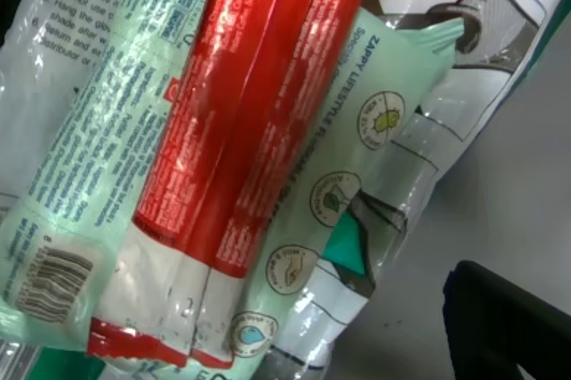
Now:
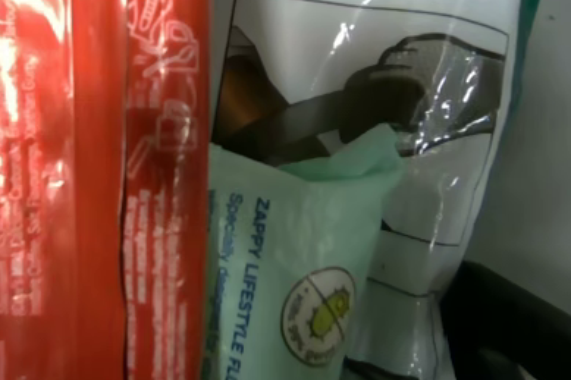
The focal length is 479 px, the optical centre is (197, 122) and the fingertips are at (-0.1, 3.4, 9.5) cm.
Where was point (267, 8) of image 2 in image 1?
out of view
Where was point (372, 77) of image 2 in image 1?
[449, 9]
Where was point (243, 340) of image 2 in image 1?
[332, 117]
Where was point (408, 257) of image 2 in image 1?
[430, 134]
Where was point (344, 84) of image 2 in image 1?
[427, 10]
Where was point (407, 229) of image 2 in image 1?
[436, 116]
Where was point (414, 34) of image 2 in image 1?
out of view
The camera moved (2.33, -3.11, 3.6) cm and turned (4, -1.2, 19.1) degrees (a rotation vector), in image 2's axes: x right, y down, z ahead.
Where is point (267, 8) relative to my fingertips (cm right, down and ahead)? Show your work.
Same point in image 1: out of view, so can't triangulate
Depth ≈ 8.6 cm
Right of the camera = (x - centre x) * depth / focal length = (267 - 197) * 8.6 / 479 = 1.3 cm
Down from the camera = (y - centre y) * depth / focal length = (8 - 122) * 8.6 / 479 = -2.0 cm
From the fingertips = (right, down, depth) - fingertips = (1.3, -2.0, 8.6) - (-0.1, 3.4, 9.5) = (1.4, -5.4, -0.9) cm
Between the fingers? no
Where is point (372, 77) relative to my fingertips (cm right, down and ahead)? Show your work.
Same point in image 1: (449, 9)
Lens distortion: small
With the camera's turn undone = (449, 9) rotated by (-4, 1.2, -19.1) degrees = (412, -34)
Shift in y = -34 - 77 = -111 px
Pixels from centre = -34 - 122 = -156 px
Depth = (focal length * move down - pixels from centre * move ahead) / shift = (479 * (-3.11) - (-156) * 3.6) / (-111) = (-1489.69 - (-561.6)) / (-111) = -928.09 / (-111) = 8.4 cm
Right of the camera = (x - centre x) * depth / focal length = (372 - 197) * 8.4 / 479 = 3.1 cm
Down from the camera = (y - centre y) * depth / focal length = (77 - 122) * 8.4 / 479 = -0.8 cm
From the fingertips = (right, down, depth) - fingertips = (3.1, -0.8, 8.4) - (-0.1, 3.4, 9.5) = (3.2, -4.2, -1.1) cm
Between the fingers? no
